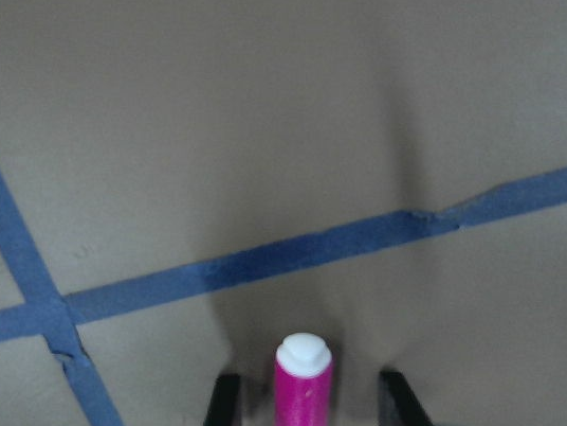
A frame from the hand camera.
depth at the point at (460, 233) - 5.2 inches
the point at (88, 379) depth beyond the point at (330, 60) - 1.2 inches
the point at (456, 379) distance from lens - 5.8 inches
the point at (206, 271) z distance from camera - 5.2 inches
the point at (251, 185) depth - 4.9 inches
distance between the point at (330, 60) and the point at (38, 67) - 2.7 inches
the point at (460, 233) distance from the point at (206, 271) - 2.7 inches
